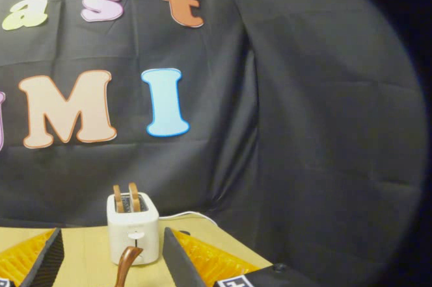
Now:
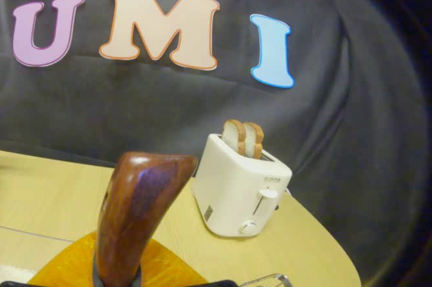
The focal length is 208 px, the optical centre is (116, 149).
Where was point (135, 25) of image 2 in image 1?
[45, 116]
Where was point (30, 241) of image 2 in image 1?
out of view
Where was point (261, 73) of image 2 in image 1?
[155, 128]
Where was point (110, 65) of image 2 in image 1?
[35, 152]
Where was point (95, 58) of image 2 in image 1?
[23, 148]
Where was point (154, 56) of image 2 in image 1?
[65, 140]
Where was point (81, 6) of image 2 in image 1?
[3, 103]
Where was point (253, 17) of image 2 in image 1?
[144, 75]
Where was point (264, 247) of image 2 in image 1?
[162, 272]
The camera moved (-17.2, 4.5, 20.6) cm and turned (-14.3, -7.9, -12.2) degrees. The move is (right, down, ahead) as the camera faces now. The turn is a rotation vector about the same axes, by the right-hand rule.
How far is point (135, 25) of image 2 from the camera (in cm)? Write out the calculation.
In image 1: (45, 116)
Lens distortion: too large to triangulate
Depth by eye ≈ 53.7 cm
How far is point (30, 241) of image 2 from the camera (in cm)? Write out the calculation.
In image 1: out of view, so can't triangulate
Depth by eye ≈ 27.5 cm
